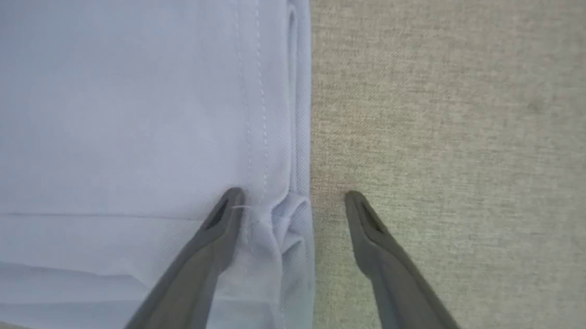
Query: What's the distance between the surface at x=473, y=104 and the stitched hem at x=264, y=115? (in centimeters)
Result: 8
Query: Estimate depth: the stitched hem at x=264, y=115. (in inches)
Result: 4
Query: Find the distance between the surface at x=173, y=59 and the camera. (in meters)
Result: 0.10
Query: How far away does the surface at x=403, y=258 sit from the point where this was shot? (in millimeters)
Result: 75
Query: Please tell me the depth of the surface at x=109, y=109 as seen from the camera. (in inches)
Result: 4
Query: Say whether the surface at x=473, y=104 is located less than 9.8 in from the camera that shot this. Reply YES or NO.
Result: YES.
